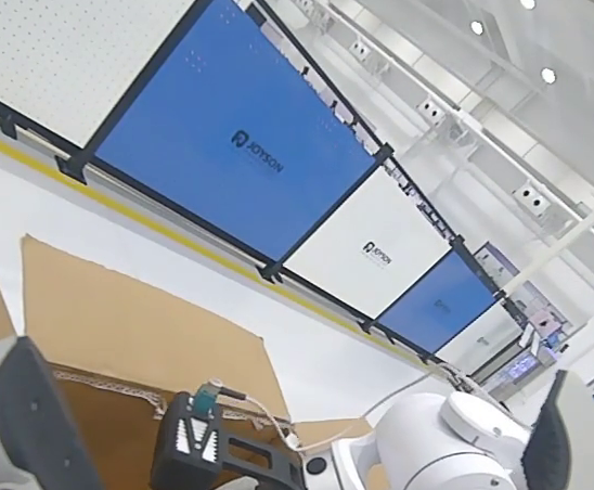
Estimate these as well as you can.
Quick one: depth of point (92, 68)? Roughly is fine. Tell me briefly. Maybe 2.3 m.
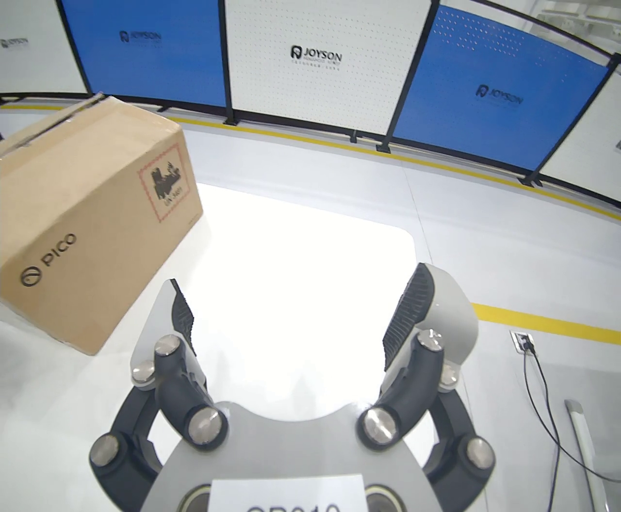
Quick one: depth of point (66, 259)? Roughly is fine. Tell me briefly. Maybe 0.2 m.
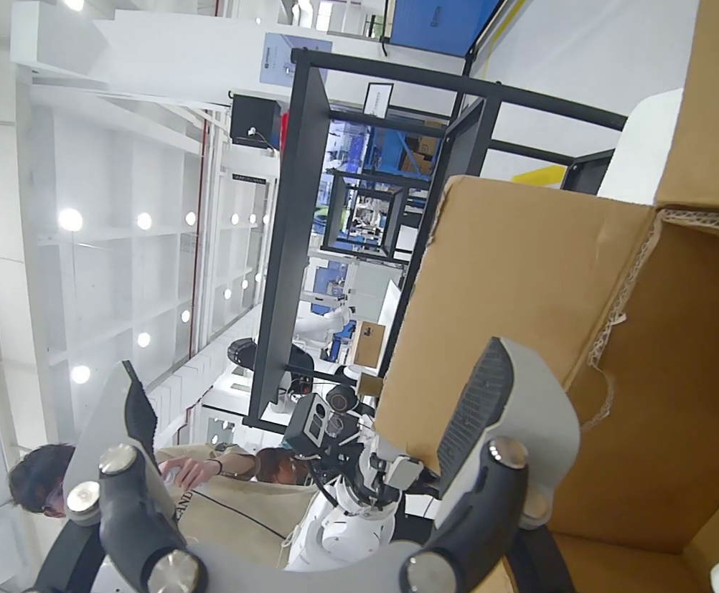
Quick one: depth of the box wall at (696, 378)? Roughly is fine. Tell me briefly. Maybe 0.2 m.
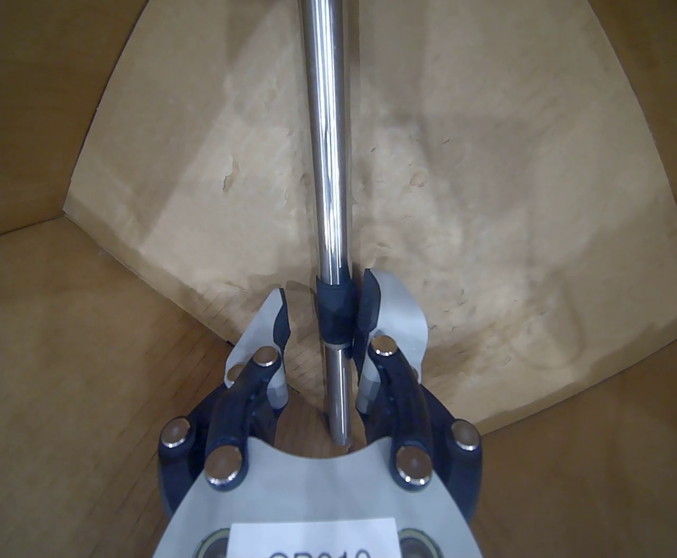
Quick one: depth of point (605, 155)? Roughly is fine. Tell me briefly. Maybe 0.1 m.
